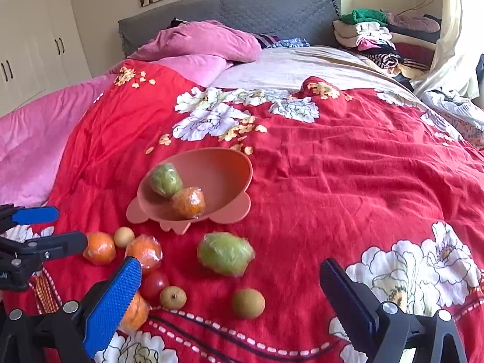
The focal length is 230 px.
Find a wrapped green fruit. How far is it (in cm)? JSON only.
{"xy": [226, 254], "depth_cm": 18.7}
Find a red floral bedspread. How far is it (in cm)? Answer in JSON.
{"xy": [343, 184], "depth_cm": 25.2}
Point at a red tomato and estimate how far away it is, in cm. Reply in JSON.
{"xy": [154, 284], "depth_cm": 19.5}
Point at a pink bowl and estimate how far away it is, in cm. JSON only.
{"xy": [225, 173], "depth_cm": 30.1}
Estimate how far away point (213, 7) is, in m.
1.48
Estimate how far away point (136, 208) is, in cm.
27.3
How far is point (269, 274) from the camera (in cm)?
19.1
